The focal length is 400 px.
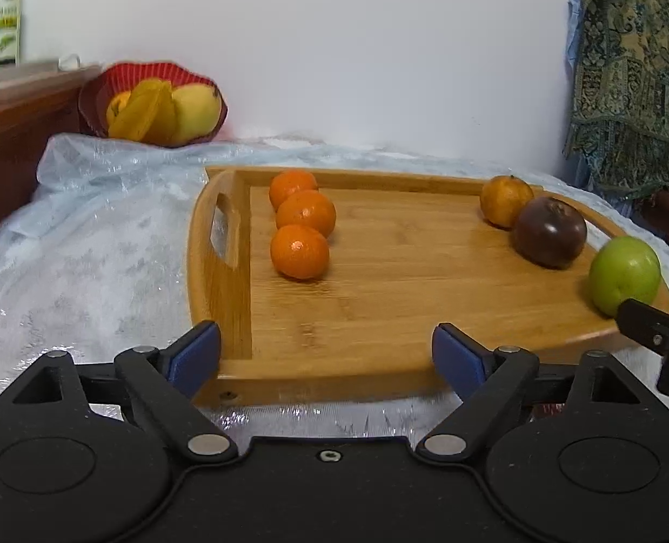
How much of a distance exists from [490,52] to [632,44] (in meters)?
0.314

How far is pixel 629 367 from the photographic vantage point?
0.711ft

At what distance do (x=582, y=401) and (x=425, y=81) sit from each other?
718mm

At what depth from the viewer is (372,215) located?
0.347 metres

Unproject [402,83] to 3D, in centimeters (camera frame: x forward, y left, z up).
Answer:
(66.7, -12.4, 33.7)

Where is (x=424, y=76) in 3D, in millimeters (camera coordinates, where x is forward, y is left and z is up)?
(664, -167, 353)

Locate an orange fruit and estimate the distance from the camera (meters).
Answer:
(505, 199), 0.333 meters

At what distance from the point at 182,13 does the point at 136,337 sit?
0.600 meters

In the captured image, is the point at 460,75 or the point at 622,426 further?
the point at 460,75

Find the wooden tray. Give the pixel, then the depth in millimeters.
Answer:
(385,279), 265 millimeters

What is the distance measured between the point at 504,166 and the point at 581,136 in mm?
180

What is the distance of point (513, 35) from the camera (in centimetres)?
63.3

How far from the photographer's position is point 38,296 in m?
0.216

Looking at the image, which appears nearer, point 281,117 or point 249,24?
point 249,24

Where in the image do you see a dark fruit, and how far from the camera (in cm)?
(551, 232), 28.4 cm

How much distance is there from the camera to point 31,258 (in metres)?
0.249

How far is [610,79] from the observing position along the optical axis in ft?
1.945

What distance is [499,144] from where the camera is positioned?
2.473 ft

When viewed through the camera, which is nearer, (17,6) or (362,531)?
(362,531)

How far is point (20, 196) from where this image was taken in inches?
13.80
